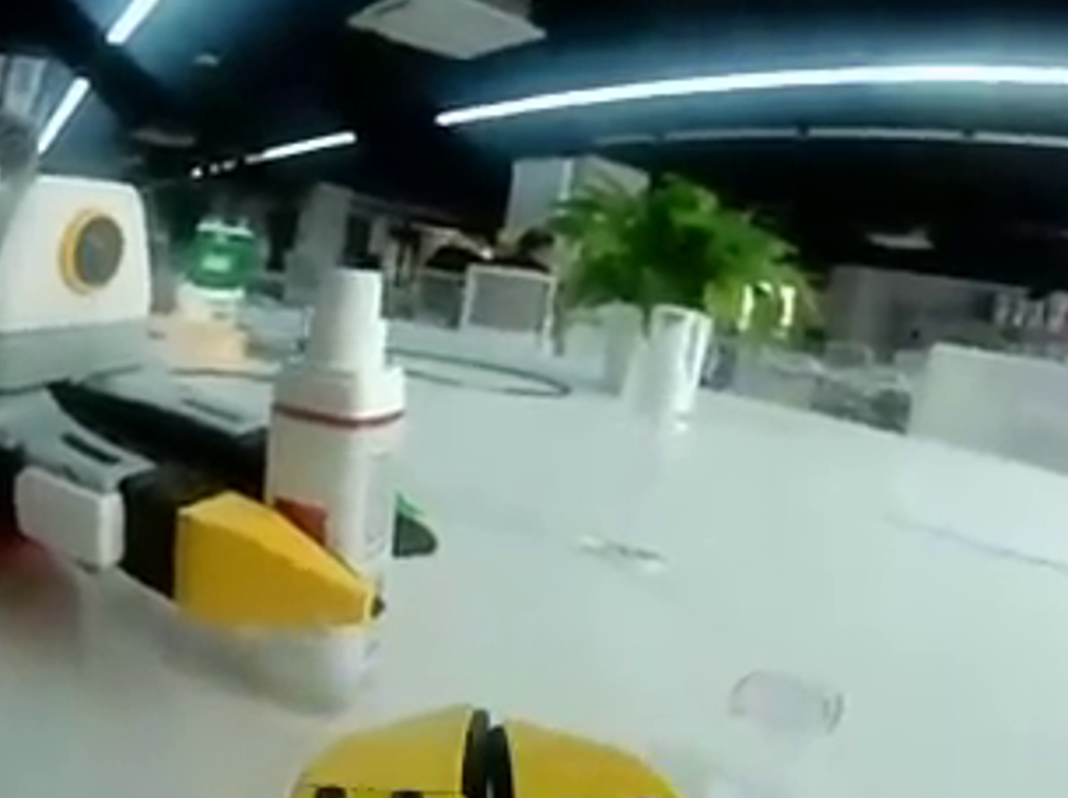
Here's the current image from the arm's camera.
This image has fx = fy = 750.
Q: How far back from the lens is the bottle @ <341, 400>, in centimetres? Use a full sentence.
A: The bottle @ <341, 400> is at a depth of 17 centimetres.
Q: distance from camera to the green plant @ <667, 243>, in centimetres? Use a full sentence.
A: The distance from the camera to the green plant @ <667, 243> is 92 centimetres.
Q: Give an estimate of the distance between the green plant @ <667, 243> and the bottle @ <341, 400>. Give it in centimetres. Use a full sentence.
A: The 3D distance between the green plant @ <667, 243> and the bottle @ <341, 400> comes to 81 centimetres.
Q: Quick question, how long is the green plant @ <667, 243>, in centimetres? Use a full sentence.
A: The real-world length of the green plant @ <667, 243> comes to approximately 34 centimetres.
